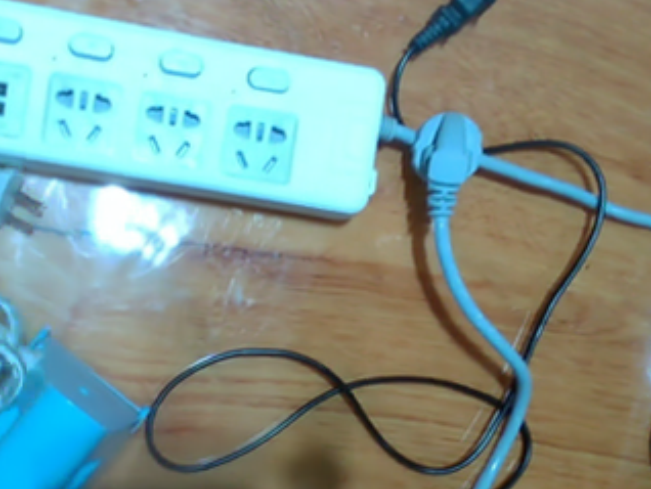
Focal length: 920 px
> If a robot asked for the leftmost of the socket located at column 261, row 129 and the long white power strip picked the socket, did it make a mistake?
Yes.
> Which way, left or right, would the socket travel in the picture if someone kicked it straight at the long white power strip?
Left.
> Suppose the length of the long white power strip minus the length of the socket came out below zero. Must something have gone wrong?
Yes.
